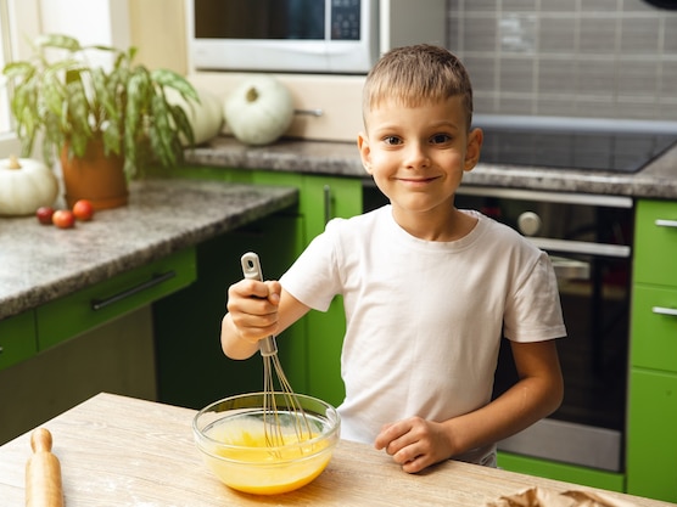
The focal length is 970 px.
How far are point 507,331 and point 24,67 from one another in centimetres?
149

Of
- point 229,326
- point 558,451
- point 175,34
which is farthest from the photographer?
point 175,34

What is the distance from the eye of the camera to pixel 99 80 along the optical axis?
2.29 meters

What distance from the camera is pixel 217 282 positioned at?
9.13ft

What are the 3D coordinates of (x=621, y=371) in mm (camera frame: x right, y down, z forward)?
(695, 290, 2383)

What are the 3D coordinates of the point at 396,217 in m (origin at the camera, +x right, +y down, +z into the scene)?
(0.08, -0.05, 1.34)

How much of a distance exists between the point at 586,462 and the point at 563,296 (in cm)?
43

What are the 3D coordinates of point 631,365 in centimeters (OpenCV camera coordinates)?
(71, 27, 235)

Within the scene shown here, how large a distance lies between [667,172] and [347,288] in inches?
48.9

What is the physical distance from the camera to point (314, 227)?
8.63 feet

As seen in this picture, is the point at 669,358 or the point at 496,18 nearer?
the point at 669,358

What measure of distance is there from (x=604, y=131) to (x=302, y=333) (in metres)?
1.12

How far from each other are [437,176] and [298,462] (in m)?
0.39

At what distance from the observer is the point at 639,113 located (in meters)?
2.93

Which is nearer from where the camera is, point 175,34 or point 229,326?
point 229,326

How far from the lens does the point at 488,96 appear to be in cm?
313

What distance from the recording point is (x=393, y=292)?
4.32 feet

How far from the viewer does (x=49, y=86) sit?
2224 millimetres

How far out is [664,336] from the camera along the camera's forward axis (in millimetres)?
2302

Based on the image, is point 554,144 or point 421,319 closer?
point 421,319

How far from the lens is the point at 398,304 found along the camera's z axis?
4.31 ft

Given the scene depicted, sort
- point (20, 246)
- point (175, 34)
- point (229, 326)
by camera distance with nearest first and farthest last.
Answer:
point (229, 326), point (20, 246), point (175, 34)

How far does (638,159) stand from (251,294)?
1.69 meters
